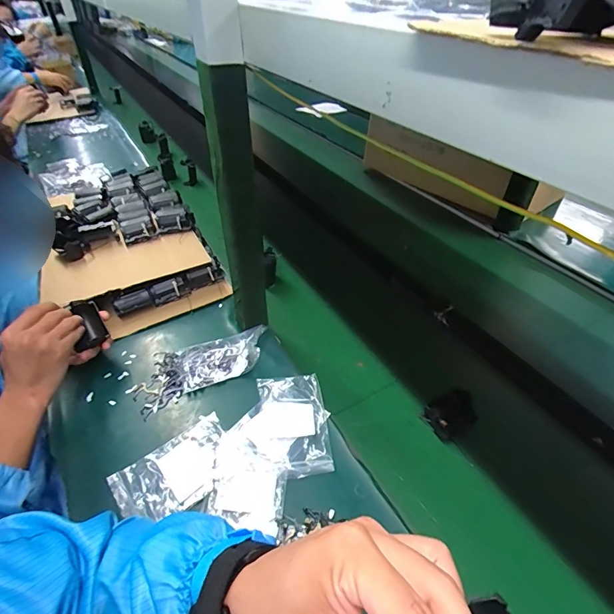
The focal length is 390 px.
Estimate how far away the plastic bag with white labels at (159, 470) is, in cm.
50.2
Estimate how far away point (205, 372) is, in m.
0.608
